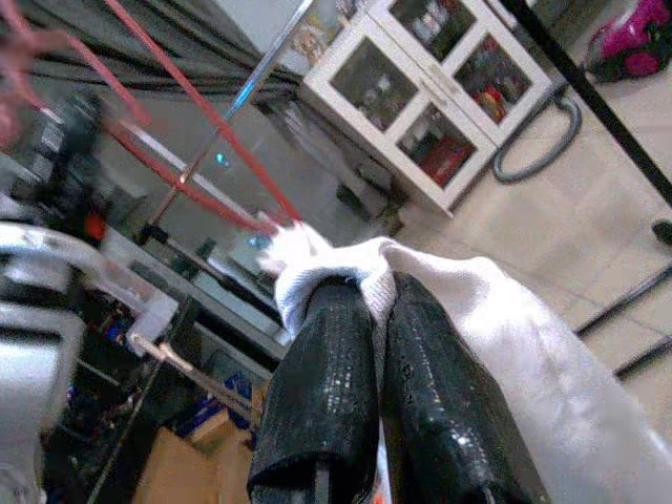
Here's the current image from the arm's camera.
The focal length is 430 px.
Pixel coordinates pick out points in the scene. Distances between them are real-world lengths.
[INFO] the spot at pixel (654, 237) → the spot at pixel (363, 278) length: 1.094 m.
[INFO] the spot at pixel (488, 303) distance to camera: 0.107 m.
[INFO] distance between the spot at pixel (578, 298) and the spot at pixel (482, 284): 1.035 m.
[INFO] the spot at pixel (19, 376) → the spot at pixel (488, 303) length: 0.238 m.
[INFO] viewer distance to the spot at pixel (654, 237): 0.931 m.
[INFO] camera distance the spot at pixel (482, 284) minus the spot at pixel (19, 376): -0.111 m.
